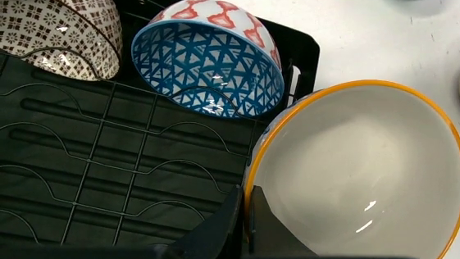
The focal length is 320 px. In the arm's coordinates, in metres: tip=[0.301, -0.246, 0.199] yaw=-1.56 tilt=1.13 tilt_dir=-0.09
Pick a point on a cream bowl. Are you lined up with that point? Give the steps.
Cream bowl: at (361, 176)
Going straight down, the gripper lands at: (217, 213)
Gap right in the picture ≈ 0.072 m
Gap up in the picture ≈ 0.015 m
Picture right, in the arm's axes = (cos(yaw), sin(yaw)) = (cos(-1.56), sin(-1.56)) = (0.011, -1.000)
Picture up, in the arm's axes = (-sin(yaw), cos(yaw)) = (1.000, 0.011)
Move = gap right × picture right + gap up × picture up = 0.072 × (0.011, -1.000) + 0.015 × (1.000, 0.011) = (0.016, -0.072) m
Goal = tip + move = (0.301, -0.246) + (0.016, -0.072) = (0.317, -0.318) m
Distance to move = √(0.016² + (-0.072)²) = 0.074 m
Lined up (within 0.02 m)? 0.074 ≥ 0.02, so no
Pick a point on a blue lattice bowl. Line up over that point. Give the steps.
Blue lattice bowl: at (209, 57)
Going straight down, the gripper lands at: (217, 213)
Gap right in the picture ≈ -0.019 m
Gap up in the picture ≈ 0.135 m
Picture right, in the arm's axes = (cos(yaw), sin(yaw)) = (cos(-1.56), sin(-1.56)) = (0.011, -1.000)
Picture up, in the arm's axes = (-sin(yaw), cos(yaw)) = (1.000, 0.011)
Move = gap right × picture right + gap up × picture up = -0.019 × (0.011, -1.000) + 0.135 × (1.000, 0.011) = (0.135, 0.020) m
Goal = tip + move = (0.301, -0.246) + (0.135, 0.020) = (0.436, -0.226) m
Distance to move = √(0.135² + 0.020²) = 0.136 m
Lined up to begin with (within 0.02 m)? 0.136 ≥ 0.02, so no
